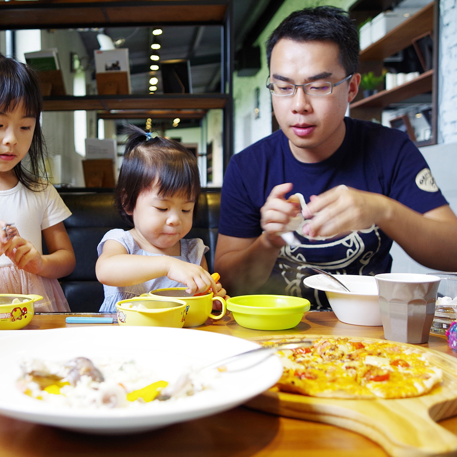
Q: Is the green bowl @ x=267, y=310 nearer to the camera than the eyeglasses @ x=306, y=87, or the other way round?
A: green bowl
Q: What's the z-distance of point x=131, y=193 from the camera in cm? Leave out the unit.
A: 120.2
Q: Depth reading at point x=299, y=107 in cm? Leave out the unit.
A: 110.7
